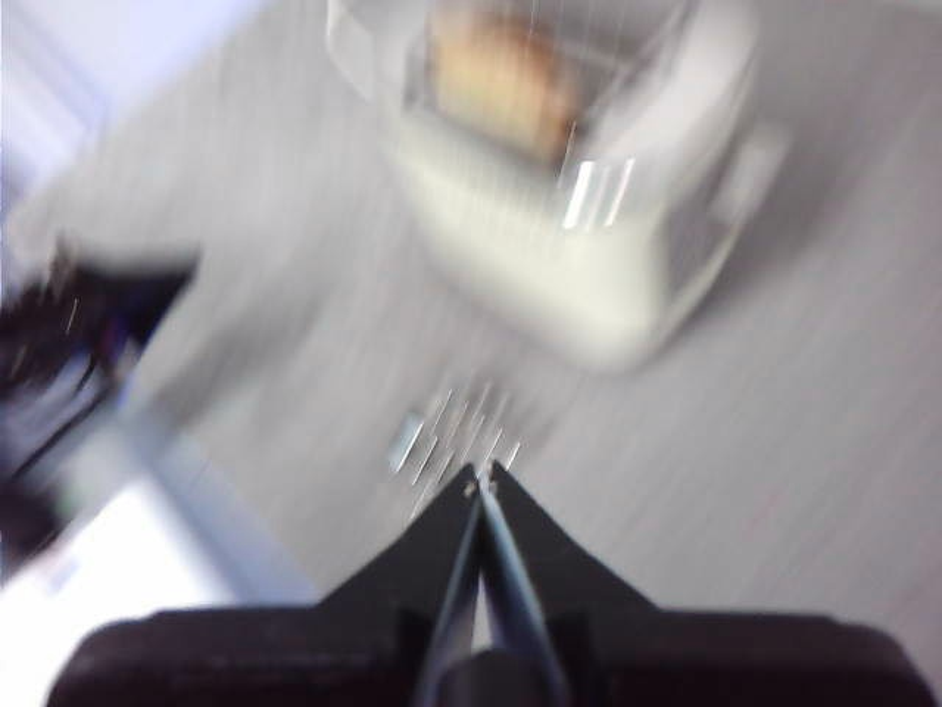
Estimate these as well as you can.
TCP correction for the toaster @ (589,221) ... Right by 0.06 m, then up by 0.00 m
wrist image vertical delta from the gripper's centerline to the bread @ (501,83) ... Up by 0.08 m
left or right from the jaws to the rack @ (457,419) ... Left
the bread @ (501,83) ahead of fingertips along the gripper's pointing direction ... 0.37 m
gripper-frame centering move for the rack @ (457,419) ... Left by 0.02 m, then down by 0.17 m
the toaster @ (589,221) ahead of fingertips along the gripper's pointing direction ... 0.29 m
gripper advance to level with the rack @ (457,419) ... 0.38 m
